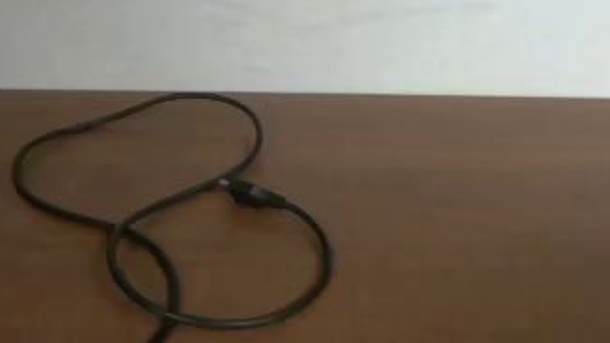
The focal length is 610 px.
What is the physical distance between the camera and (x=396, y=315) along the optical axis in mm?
348

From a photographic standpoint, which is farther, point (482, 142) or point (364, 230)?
point (482, 142)

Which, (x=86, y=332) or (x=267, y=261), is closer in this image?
(x=86, y=332)

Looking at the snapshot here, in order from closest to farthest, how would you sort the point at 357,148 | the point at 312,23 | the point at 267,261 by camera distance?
the point at 267,261 → the point at 357,148 → the point at 312,23

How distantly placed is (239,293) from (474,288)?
0.470 feet

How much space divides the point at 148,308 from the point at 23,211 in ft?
0.493

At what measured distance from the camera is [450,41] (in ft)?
1.969

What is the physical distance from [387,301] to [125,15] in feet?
1.301

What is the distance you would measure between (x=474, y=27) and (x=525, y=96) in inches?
3.77

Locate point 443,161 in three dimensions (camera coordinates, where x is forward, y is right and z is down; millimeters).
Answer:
(507, 116, -9)

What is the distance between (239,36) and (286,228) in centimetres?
25.4

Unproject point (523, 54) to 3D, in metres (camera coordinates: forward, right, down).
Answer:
(0.605, 0.220, -0.117)

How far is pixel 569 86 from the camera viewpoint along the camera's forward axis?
621 millimetres

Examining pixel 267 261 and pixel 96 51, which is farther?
pixel 96 51

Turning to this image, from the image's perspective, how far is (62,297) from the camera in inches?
14.20

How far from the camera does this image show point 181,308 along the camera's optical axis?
354 mm

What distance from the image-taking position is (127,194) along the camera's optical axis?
0.457m

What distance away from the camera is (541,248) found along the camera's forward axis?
403 mm

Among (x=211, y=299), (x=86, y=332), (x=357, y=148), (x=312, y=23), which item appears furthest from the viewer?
(x=312, y=23)

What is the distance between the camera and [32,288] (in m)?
0.367

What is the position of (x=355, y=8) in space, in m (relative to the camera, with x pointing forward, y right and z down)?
(0.585, 0.049, -0.158)

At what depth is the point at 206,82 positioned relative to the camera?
2.056 ft

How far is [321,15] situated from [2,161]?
0.314 metres
